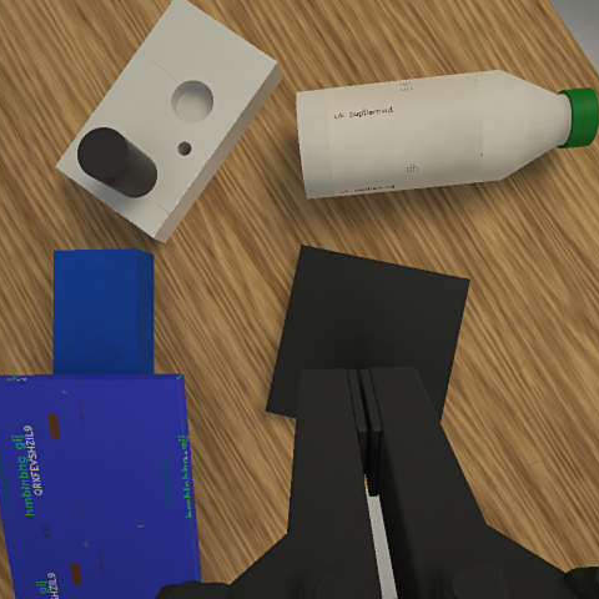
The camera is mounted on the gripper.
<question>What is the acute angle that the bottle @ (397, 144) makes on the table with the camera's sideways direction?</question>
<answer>5°</answer>
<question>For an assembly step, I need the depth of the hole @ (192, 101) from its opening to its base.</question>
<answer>0.4 inches</answer>
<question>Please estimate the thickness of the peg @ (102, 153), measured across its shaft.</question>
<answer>1.0 inches</answer>
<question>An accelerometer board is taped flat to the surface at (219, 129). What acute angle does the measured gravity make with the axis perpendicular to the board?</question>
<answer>1°</answer>
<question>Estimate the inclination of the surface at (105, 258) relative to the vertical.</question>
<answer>90°</answer>
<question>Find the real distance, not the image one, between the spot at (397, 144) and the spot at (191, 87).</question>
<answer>5.3 inches</answer>
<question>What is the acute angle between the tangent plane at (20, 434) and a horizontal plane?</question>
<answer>15°</answer>
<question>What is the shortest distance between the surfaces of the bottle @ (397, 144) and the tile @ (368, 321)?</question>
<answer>1.1 inches</answer>
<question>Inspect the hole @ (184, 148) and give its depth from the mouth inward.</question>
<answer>0.5 inches</answer>
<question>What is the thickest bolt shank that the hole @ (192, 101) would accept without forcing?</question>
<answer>1.0 inches</answer>
